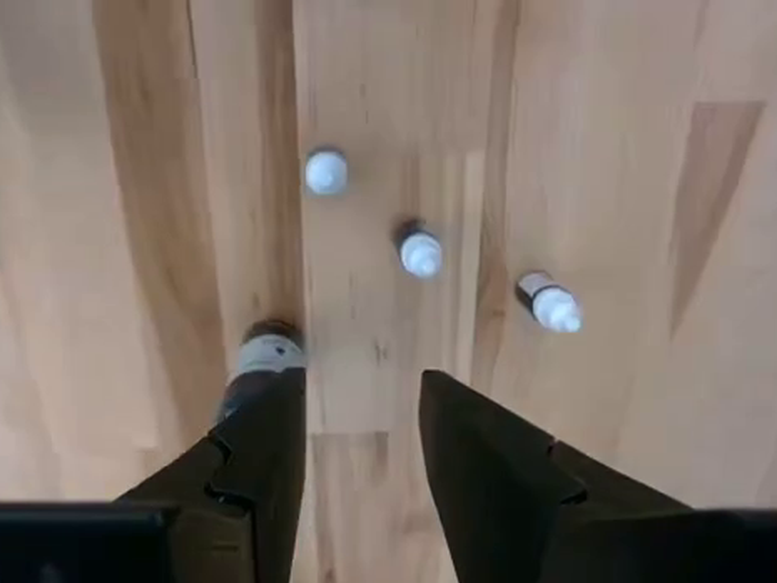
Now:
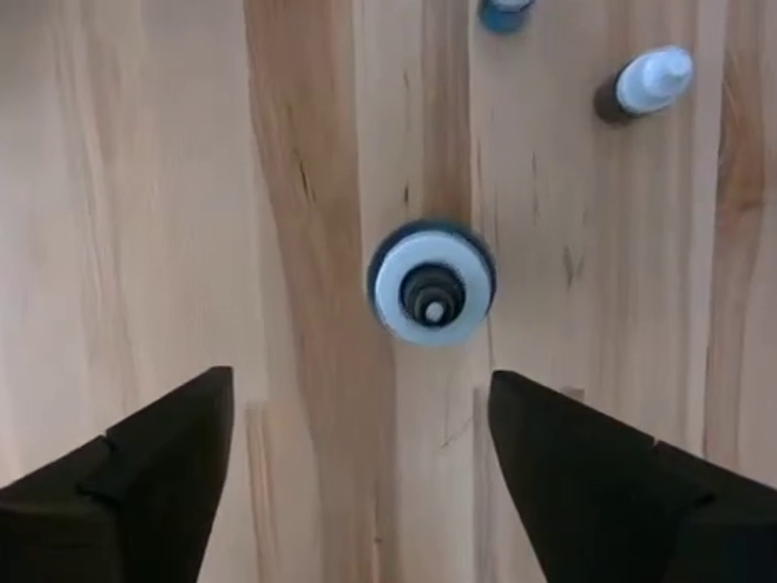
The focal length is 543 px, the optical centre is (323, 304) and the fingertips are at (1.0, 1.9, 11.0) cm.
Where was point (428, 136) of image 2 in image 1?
[271, 258]
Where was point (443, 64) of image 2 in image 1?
[280, 207]
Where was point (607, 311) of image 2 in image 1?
[404, 380]
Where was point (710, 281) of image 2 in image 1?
[470, 362]
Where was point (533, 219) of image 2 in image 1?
[352, 317]
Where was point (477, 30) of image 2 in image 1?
[305, 189]
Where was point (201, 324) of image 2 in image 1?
[99, 393]
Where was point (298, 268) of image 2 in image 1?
[174, 351]
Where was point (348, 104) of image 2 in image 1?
[206, 232]
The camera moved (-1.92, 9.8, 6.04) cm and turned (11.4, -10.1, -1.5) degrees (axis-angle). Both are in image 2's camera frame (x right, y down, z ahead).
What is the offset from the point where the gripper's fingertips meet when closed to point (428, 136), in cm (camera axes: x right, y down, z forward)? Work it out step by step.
Match in image 1: (271, 258)
Lens distortion: small
Without the rotation = (271, 258) rotated by (-11.4, 10.1, 1.5) degrees = (367, 367)
Parallax in y = 367 − 136 = 231 px
Pixels from centre = 367 − 304 = 63 px
Depth = (focal length × move down − pixels from centre × move ahead) ÷ parallax = (543 × 9.8 − 63 × 6.04) ÷ 231 = (5321.4 − 380.52) ÷ 231 = 4940.88 ÷ 231 = 21.4 cm
Right of the camera = (x − centre x) × depth ÷ focal length = (428 − 323) × 21.4 ÷ 543 = 4.1 cm
Down from the camera = (y − centre y) × depth ÷ focal length = (136 − 304) × 21.4 ÷ 543 = -6.6 cm
Offset = (right, down, depth) − fingertips = (4.1, -6.6, 21.4) − (1.0, 1.9, 11.0) = (3.1, -8.5, 10.4) cm
Would closing now pinch that exact spot? no
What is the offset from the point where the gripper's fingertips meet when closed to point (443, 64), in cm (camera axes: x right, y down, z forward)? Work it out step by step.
Match in image 1: (280, 207)
Lens distortion: small
Without the rotation = (280, 207) rotated by (-11.4, 10.1, 1.5) degrees = (377, 316)
Parallax in y = 316 − 64 = 252 px
Pixels from centre = 316 − 304 = 12 px
Depth = (focal length × move down − pixels from centre × move ahead) ÷ parallax = (543 × 9.8 − 12 × 6.04) ÷ 252 = (5321.4 − 72.48) ÷ 252 = 5248.92 ÷ 252 = 20.8 cm
Right of the camera = (x − centre x) × depth ÷ focal length = (443 − 323) × 20.8 ÷ 543 = 4.6 cm
Down from the camera = (y − centre y) × depth ÷ focal length = (64 − 304) × 20.8 ÷ 543 = -9.2 cm
Offset = (right, down, depth) − fingertips = (4.6, -9.2, 20.8) − (1.0, 1.9, 11.0) = (3.6, -11.1, 9.8) cm
Would closing now pinch that exact spot? no
